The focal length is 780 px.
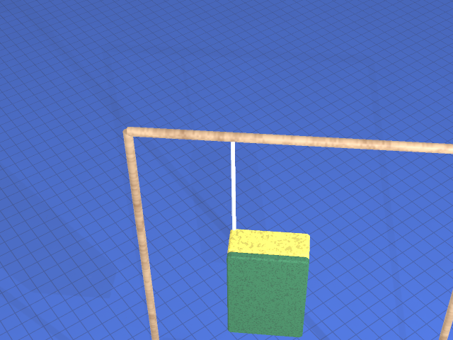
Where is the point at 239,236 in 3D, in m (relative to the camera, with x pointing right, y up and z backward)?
(0.009, -0.048, -0.568)

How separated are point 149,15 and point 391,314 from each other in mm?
689

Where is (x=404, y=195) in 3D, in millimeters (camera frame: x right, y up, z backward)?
(223, -32, -983)

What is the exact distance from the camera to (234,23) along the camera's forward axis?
1283 millimetres

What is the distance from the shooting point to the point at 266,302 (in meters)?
0.584

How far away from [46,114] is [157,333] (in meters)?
0.536

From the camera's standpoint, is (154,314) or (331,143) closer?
(331,143)

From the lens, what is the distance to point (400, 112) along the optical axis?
1106 millimetres

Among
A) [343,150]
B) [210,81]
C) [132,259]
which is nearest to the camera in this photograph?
[132,259]

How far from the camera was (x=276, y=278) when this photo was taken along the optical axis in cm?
56.4

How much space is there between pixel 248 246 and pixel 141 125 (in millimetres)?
562

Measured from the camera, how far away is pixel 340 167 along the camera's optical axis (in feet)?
3.358

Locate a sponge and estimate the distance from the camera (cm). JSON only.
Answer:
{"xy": [267, 282], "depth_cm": 56.8}

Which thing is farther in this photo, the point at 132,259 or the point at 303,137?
the point at 132,259

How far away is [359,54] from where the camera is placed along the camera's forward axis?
121.2 cm

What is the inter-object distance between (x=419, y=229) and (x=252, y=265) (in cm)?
43.9

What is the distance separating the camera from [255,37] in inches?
49.28

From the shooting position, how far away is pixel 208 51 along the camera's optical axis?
1226mm
